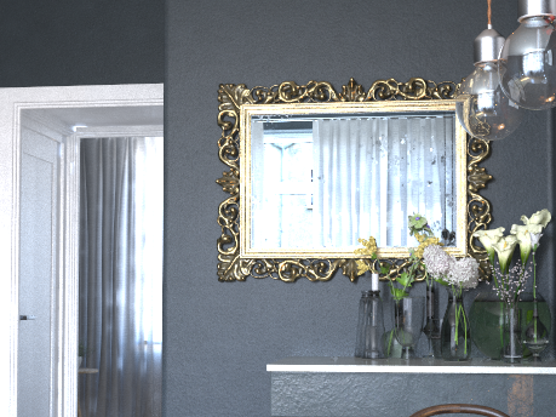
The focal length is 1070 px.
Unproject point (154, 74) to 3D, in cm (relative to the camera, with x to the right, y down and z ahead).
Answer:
(-63, -68, 547)

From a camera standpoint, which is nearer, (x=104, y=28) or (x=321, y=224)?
(x=321, y=224)

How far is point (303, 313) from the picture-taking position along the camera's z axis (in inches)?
162

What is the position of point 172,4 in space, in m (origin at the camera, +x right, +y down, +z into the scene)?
(-0.42, -0.81, 4.30)

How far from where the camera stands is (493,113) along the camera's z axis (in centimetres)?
167

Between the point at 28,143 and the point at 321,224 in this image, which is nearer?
the point at 321,224

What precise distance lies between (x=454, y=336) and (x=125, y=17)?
2.68 m

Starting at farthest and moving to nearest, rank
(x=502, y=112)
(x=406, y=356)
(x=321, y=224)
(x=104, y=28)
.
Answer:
(x=104, y=28) > (x=321, y=224) > (x=406, y=356) > (x=502, y=112)

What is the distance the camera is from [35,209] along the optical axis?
5.97m

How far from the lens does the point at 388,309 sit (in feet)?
13.4

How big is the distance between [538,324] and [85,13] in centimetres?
301

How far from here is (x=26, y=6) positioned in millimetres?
5593

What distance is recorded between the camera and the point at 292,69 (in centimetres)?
421

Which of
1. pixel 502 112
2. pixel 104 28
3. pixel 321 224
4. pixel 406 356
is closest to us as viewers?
pixel 502 112

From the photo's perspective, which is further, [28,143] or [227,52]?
[28,143]

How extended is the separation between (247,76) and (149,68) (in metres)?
1.37

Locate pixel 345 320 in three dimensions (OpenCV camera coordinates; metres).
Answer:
(0.26, 0.43, 4.09)

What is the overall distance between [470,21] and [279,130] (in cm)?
84

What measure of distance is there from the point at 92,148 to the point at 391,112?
6482mm

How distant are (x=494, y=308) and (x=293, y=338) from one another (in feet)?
2.66

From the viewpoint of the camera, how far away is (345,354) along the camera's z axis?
4.08 meters

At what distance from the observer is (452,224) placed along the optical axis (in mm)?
4049

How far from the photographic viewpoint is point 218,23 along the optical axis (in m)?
4.26
